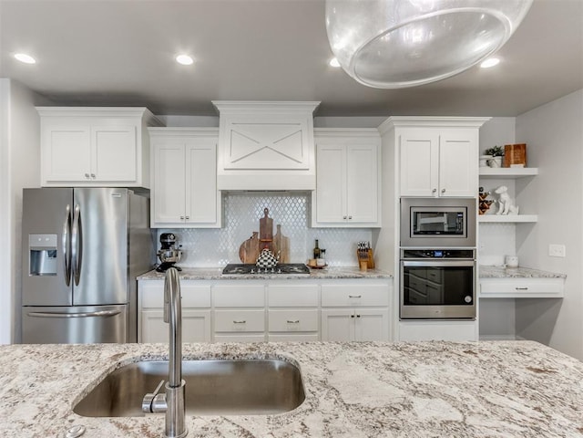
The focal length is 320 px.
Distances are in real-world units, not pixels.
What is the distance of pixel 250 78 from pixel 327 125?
123cm

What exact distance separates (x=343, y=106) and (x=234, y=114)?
1087 millimetres

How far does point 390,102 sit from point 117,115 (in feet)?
8.39

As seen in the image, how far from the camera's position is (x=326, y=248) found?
3.48 metres

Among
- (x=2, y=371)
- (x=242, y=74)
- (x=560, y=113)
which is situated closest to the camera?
(x=2, y=371)

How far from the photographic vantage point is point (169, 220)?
3.10m

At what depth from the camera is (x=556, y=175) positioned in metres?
3.02

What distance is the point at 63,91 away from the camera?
2814mm

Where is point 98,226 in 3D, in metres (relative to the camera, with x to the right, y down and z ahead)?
(-1.55, 0.06, 2.55)

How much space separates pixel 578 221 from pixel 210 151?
11.2ft

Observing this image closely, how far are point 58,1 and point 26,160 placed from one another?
160 cm

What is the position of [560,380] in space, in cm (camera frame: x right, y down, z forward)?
(86, 52, 101)

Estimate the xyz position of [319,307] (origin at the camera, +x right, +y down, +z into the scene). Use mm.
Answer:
(248, 784, 2824)

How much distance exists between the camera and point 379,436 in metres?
0.75

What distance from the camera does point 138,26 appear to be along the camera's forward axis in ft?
6.17

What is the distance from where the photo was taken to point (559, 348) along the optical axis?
2967mm

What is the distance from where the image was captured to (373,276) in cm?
284

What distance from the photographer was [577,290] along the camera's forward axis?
2793mm

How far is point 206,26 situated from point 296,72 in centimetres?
79

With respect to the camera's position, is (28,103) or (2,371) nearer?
(2,371)

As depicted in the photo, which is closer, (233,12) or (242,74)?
(233,12)

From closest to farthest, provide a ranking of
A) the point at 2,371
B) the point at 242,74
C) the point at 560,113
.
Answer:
1. the point at 2,371
2. the point at 242,74
3. the point at 560,113
